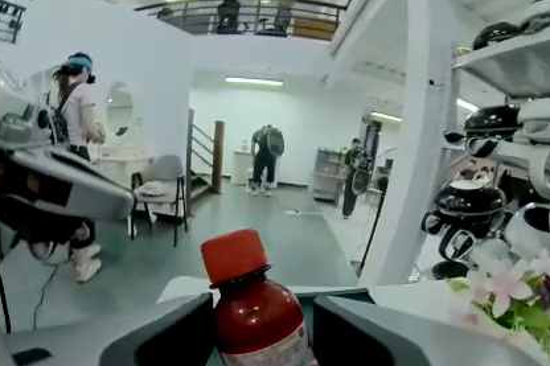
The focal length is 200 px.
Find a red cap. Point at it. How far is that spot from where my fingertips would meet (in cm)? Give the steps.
Where the fingertips would meet: at (251, 292), depth ≈ 10.7 cm
Red cap: at (234, 255), depth ≈ 8.6 cm
Ahead = object depth − fingertip depth = 8.6 − 10.7 = -2.1 cm
Right of the fingertips ≈ -0.6 cm
Down from the fingertips ≈ -2.8 cm
Total distance = √(ahead² + right² + down²) = √((-2.1)² + (-0.6)² + (-2.8)²) = 3.6 cm
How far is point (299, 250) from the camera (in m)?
2.049
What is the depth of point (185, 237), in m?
2.063
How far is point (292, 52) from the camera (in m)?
3.109
